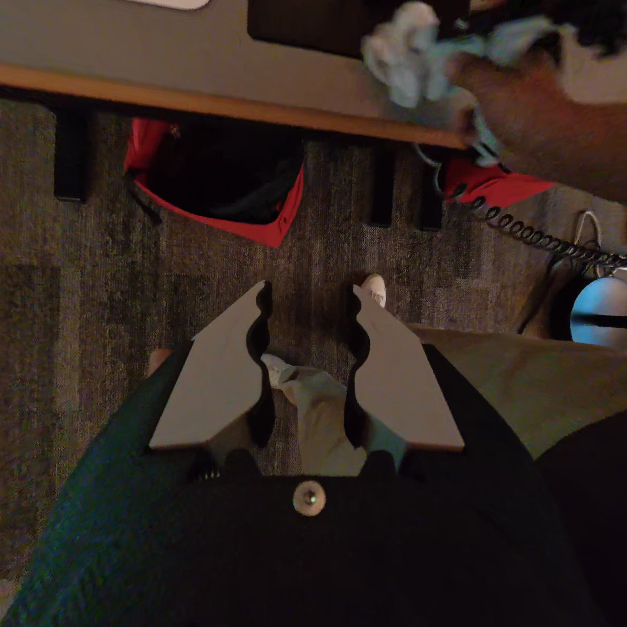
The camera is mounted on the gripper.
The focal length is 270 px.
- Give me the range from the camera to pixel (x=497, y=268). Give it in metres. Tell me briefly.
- In camera coordinates, pixel (x=497, y=268) has a depth of 1.147 meters.
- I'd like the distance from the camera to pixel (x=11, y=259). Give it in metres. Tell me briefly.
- The distance between the lens and pixel (x=11, y=259) is 0.870 meters.
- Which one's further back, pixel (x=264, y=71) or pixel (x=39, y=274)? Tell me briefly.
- In this photo, of pixel (x=264, y=71) and pixel (x=39, y=274), the more distant one is pixel (x=39, y=274).
